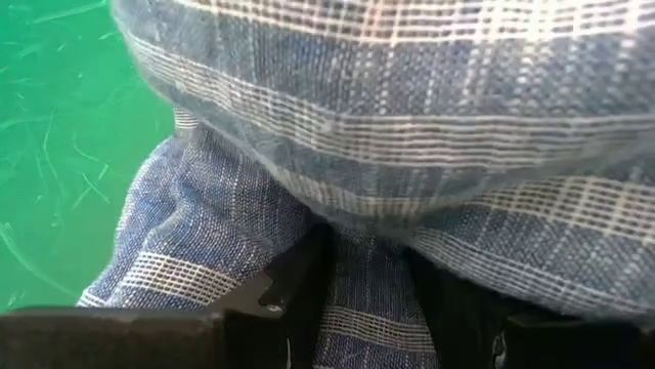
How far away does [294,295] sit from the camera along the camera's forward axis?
64mm

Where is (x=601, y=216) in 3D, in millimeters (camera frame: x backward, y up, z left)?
(-55, -5, -45)

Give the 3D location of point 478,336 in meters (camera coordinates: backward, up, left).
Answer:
(-0.065, -0.029, -0.029)

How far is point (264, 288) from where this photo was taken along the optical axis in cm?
6.6

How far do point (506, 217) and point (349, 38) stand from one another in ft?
0.143

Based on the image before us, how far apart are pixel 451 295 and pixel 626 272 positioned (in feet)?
0.105

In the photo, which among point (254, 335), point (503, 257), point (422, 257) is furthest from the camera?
point (422, 257)

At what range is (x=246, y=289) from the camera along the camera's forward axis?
6.6 cm

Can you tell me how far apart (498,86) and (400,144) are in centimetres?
1.7

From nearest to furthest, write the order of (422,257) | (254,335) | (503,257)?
(254,335) < (503,257) < (422,257)

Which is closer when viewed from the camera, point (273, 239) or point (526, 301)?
point (526, 301)

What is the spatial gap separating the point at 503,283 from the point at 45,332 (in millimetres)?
71

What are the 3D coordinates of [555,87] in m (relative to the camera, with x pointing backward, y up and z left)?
(-0.047, 0.014, -0.032)

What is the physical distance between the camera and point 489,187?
6.2 cm

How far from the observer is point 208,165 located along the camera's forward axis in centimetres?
9.0

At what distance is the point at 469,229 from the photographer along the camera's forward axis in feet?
0.224

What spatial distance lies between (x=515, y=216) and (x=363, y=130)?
0.033 meters

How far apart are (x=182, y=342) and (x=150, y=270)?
0.172 feet

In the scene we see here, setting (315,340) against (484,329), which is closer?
(484,329)

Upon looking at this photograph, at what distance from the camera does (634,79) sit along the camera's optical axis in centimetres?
4.4

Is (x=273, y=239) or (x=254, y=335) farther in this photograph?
(x=273, y=239)

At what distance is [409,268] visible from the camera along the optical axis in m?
0.103

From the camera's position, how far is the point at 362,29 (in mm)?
50
